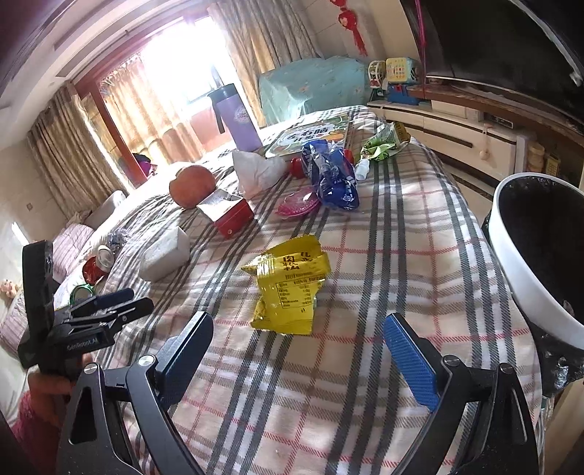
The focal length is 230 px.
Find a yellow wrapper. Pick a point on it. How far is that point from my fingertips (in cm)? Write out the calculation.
Where the fingertips would meet: at (298, 313), depth ~ 12.9 cm
Yellow wrapper: at (291, 271), depth ~ 13.9 cm
Forward = object depth - fingertip depth = 13.9 - 12.9 = 1.0 cm
Right of the fingertips ~ -0.4 cm
Down from the fingertips ~ -2.4 cm
Total distance = sqrt(forward**2 + right**2 + down**2) = sqrt(1.0**2 + (-0.4)**2 + (-2.4)**2) = 2.6 cm
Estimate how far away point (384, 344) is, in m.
0.124
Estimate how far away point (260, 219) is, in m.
0.273
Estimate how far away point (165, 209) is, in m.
0.452
